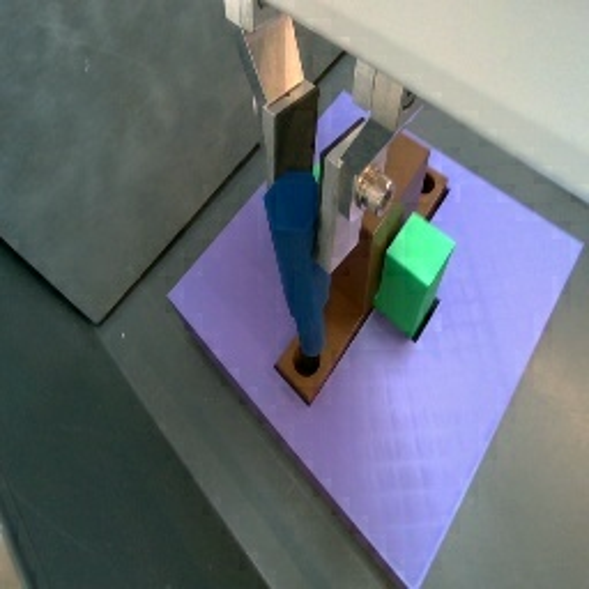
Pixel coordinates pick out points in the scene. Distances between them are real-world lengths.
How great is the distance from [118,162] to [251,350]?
20.2cm

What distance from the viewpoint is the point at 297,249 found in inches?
5.51

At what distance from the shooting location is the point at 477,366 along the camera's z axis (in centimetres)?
24.3

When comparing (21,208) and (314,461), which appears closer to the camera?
(314,461)

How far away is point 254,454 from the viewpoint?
0.945 feet

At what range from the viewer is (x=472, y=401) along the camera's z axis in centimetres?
23.5

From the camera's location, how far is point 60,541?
6.23 inches

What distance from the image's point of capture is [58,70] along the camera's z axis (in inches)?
12.39

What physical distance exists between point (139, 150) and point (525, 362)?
35.5 cm

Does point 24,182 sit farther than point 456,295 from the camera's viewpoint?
Yes

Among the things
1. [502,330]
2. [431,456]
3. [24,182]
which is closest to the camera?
[431,456]

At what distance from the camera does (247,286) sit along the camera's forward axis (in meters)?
0.286

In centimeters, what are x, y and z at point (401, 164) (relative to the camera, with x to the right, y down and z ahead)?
(6.8, -5.9, 21.5)

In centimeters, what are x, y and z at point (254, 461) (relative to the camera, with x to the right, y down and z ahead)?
(-2.6, 9.8, 28.6)

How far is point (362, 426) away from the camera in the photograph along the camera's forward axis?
0.776ft

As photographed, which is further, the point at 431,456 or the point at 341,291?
the point at 341,291

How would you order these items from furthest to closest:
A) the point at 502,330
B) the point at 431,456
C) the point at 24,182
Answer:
the point at 24,182 > the point at 502,330 > the point at 431,456

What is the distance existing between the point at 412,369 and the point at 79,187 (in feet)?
1.021

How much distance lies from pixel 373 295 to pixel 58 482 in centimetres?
20.4

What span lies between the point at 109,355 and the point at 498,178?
40.7 cm

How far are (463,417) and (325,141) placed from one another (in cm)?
21.2

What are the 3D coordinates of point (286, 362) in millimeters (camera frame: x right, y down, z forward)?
(-1, 34, 249)

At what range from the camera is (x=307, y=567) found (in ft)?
0.836
